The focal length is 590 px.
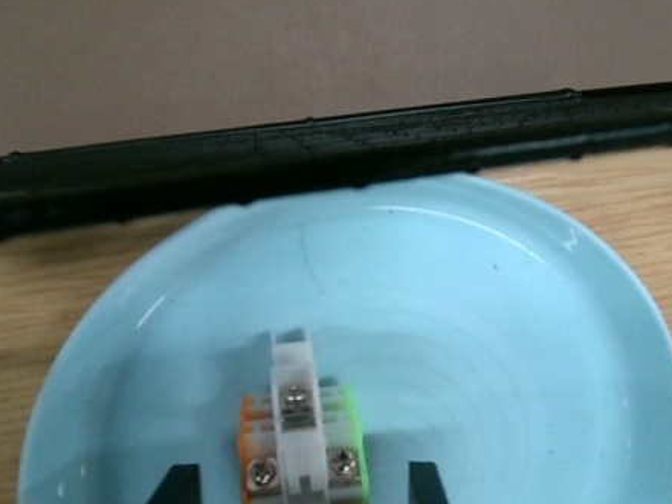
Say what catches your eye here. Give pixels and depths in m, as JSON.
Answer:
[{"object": "white switch", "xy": [303, 463], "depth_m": 0.137}, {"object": "plate", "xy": [523, 338], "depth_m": 0.179}]

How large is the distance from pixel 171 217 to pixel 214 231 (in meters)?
0.015

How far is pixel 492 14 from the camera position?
1.030 feet

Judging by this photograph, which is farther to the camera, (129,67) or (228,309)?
(129,67)

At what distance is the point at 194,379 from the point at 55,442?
3.8cm

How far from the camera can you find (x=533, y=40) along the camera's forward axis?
1.051ft

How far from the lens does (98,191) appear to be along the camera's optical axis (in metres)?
0.147

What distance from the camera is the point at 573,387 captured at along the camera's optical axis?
7.30 inches

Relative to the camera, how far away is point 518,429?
18.6cm

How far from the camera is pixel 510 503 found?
0.191 m

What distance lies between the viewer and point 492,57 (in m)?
0.319

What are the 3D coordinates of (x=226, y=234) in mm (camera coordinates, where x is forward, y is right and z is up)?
(154, -28, 4)

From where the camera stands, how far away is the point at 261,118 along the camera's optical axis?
31.0cm

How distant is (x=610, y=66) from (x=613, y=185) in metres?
0.190

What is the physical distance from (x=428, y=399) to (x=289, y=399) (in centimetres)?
5.1

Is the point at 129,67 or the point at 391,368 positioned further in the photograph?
the point at 129,67

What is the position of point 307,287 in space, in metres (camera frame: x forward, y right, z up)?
(0.164, -0.008, -0.010)

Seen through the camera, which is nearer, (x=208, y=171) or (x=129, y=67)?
(x=208, y=171)
